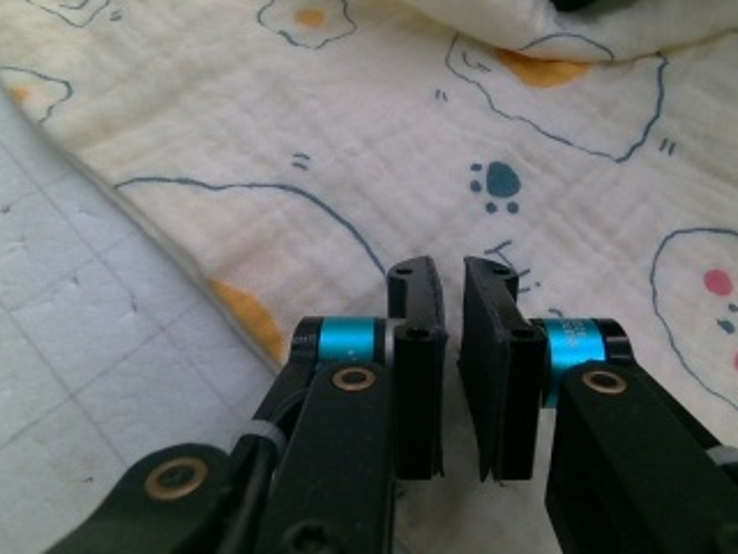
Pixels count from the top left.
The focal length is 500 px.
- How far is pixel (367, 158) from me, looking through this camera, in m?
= 0.137
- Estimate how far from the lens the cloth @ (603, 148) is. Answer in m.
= 0.149
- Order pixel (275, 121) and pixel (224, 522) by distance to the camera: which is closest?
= pixel (224, 522)
